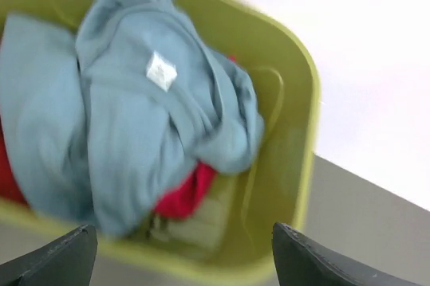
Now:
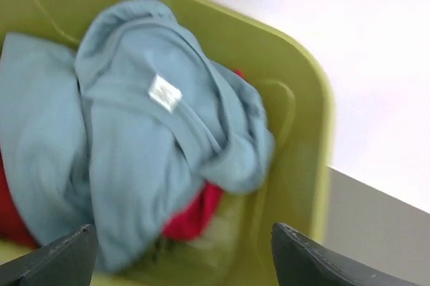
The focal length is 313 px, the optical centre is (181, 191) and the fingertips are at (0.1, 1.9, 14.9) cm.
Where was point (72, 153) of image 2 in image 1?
[70, 129]
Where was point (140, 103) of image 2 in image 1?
[137, 82]
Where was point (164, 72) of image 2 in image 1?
[161, 53]
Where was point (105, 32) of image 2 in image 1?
[105, 15]
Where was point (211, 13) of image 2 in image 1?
[207, 0]
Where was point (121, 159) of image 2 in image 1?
[118, 136]
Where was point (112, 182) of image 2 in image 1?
[109, 157]
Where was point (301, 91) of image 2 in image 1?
[291, 78]
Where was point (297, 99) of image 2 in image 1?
[286, 86]
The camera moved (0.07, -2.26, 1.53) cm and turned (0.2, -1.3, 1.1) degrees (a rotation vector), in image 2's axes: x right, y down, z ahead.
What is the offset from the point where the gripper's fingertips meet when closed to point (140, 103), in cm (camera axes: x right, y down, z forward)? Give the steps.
Same point in image 1: (137, 82)
Lens distortion: small
With the camera's turn undone = (137, 82) rotated by (-0.2, 1.3, -1.1) degrees = (142, 84)
Parallax in y = 84 - 103 = -19 px
Pixels from centre = 84 - 191 = -107 px
Depth = (focal length * move down - pixels from centre * move ahead) / parallax = (313 * (-2.26) - (-107) * 1.53) / (-19) = (-707.38 - (-163.71)) / (-19) = -543.67 / (-19) = 28.6 cm
Right of the camera = (x - centre x) * depth / focal length = (140 - 181) * 28.6 / 313 = -3.7 cm
Down from the camera = (y - centre y) * depth / focal length = (103 - 191) * 28.6 / 313 = -8.0 cm
Offset = (right, down, depth) - fingertips = (-3.7, -8.0, 28.6) - (0.1, 1.9, 14.9) = (-3.8, -9.9, 13.7) cm
If I closed now, would that point be between the fingertips? no
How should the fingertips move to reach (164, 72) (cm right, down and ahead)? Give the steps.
Same point in image 1: (161, 53)
Lens distortion: small
With the camera's turn undone = (161, 53) rotated by (-0.2, 1.3, -1.1) degrees = (166, 55)
Parallax in y = 55 - 72 = -17 px
Pixels from centre = 55 - 191 = -136 px
Depth = (focal length * move down - pixels from centre * move ahead) / parallax = (313 * (-2.26) - (-136) * 1.53) / (-17) = (-707.38 - (-208.08)) / (-17) = -499.3 / (-17) = 29.4 cm
Right of the camera = (x - centre x) * depth / focal length = (164 - 181) * 29.4 / 313 = -1.6 cm
Down from the camera = (y - centre y) * depth / focal length = (72 - 191) * 29.4 / 313 = -11.2 cm
Offset = (right, down, depth) - fingertips = (-1.6, -11.2, 29.4) - (0.1, 1.9, 14.9) = (-1.7, -13.1, 14.5) cm
If I closed now, would that point be between the fingertips? no
